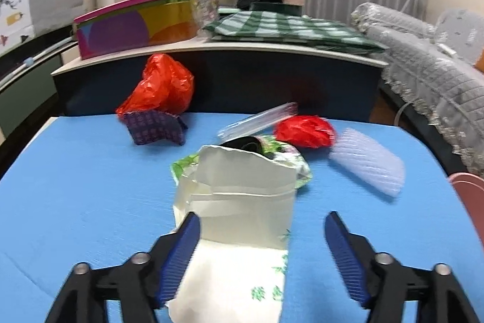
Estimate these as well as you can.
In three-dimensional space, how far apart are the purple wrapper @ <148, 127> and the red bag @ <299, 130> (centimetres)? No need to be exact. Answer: 18
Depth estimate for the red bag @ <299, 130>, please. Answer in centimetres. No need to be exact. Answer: 23
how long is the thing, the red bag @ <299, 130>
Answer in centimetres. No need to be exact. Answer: 7
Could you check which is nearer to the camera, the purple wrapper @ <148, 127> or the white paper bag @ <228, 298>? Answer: white paper bag
